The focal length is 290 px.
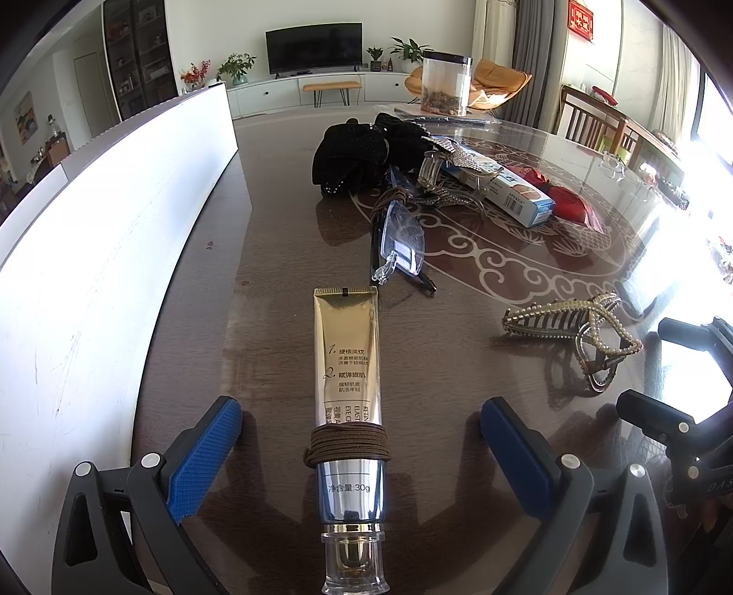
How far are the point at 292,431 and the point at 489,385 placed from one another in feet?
0.30

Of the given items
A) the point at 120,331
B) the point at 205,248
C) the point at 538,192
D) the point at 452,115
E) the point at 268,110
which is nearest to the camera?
the point at 120,331

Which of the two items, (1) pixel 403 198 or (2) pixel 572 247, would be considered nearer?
(1) pixel 403 198

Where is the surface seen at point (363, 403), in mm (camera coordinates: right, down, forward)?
(-1, 38, 97)

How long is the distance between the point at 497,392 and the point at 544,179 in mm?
227

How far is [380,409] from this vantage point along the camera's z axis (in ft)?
0.32

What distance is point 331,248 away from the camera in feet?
0.59

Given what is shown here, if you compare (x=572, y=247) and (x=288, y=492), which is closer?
(x=288, y=492)

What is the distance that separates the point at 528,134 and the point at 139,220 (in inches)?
25.00

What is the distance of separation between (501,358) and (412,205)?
0.14m

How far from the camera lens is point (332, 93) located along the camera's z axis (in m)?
2.17

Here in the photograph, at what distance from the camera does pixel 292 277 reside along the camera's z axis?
16.3cm

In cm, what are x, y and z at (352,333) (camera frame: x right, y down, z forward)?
(-0.6, 1.6, 12.4)

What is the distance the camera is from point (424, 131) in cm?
21.6

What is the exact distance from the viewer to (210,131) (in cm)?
22.3

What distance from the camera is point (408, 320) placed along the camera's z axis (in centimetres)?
14.5

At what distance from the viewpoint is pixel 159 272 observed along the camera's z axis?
147mm

